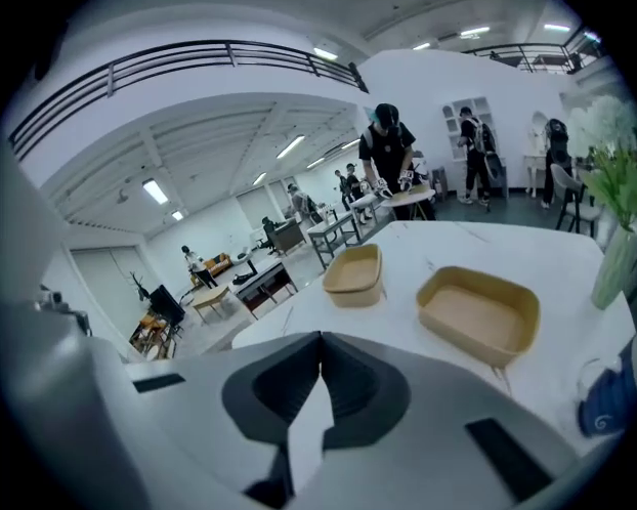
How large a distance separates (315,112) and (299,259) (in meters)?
3.308

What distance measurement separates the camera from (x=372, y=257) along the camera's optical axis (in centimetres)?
37.9

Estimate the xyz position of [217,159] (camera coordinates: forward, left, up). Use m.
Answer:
(2.736, 2.227, 2.099)

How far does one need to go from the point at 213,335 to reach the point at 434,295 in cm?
292.3

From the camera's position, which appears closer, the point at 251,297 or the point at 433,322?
the point at 433,322

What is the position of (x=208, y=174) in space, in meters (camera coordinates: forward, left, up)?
(3.140, 2.754, 2.000)

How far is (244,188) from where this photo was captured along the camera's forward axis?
4997mm

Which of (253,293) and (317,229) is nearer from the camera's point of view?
(253,293)

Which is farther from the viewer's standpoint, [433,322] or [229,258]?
[229,258]

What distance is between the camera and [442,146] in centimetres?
213.4

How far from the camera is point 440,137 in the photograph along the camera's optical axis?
2.060 meters

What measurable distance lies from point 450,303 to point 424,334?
71 mm

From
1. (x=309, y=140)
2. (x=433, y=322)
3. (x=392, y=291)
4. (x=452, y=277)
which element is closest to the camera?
(x=433, y=322)

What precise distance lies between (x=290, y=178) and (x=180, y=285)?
18.319 ft

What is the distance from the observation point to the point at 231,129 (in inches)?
80.04

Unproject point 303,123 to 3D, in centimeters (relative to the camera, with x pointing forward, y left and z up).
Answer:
(289.5, 36.0, 301.1)

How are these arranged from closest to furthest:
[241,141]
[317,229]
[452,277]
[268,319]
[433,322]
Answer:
[433,322]
[452,277]
[268,319]
[317,229]
[241,141]

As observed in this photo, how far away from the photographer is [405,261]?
1.128ft

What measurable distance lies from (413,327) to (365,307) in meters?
0.096

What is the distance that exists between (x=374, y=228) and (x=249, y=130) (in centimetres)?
302.8

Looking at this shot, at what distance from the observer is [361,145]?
4.099 feet

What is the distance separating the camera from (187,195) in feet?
11.288

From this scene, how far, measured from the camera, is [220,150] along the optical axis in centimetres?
246.2
